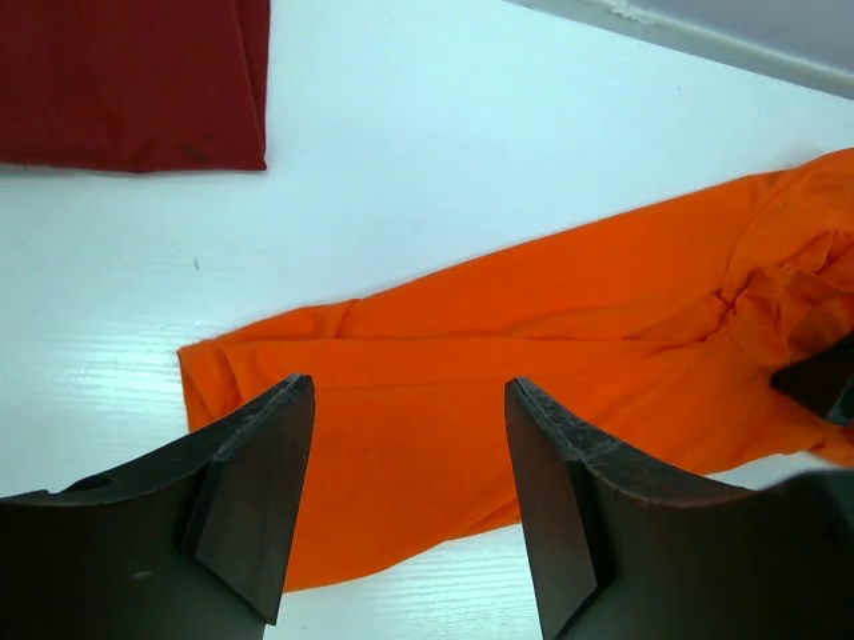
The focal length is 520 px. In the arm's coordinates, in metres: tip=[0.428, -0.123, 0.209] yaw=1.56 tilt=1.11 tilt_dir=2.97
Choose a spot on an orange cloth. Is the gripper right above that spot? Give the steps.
Orange cloth: at (654, 316)
Going straight down, the gripper lands at: (336, 409)
Error right in the picture ≈ 0.238 m
Error up in the picture ≈ 0.070 m
Picture right, in the arm's axes = (cos(yaw), sin(yaw)) = (cos(1.56), sin(1.56)) = (0.011, 1.000)
Picture up, in the arm's axes = (-sin(yaw), cos(yaw)) = (-1.000, 0.011)
Move = error right × picture right + error up × picture up = 0.238 × (0.011, 1.000) + 0.070 × (-1.000, 0.011) = (-0.067, 0.239) m
Goal = tip + move = (0.428, -0.123) + (-0.067, 0.239) = (0.361, 0.116) m
Length of the move = √((-0.067)² + 0.239²) = 0.248 m
Lined up (within 0.02 m)? 0.248 ≥ 0.02, so no
